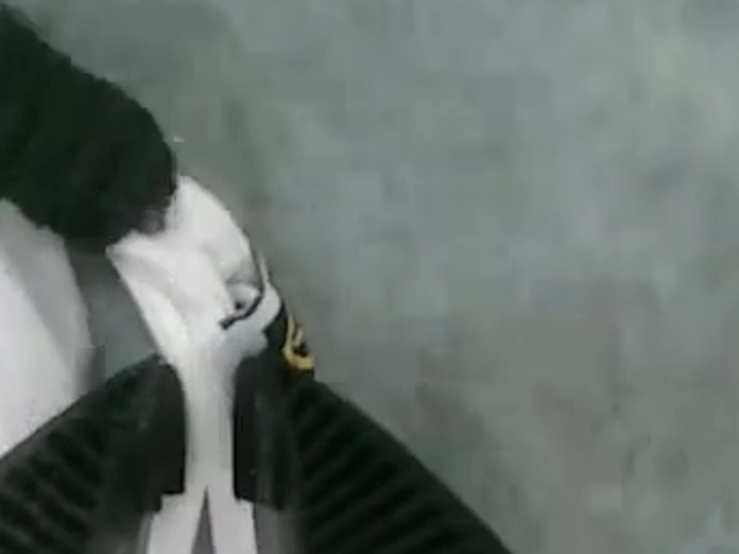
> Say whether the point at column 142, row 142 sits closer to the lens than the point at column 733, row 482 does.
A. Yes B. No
A
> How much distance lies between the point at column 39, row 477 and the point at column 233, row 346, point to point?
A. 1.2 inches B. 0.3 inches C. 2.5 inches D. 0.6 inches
A
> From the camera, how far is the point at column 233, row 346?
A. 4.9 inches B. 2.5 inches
A
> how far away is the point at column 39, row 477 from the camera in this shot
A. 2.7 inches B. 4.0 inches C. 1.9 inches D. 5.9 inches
B
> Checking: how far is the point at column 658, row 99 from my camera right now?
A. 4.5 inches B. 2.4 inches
A
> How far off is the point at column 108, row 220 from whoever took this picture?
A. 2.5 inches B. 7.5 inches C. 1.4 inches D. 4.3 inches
D
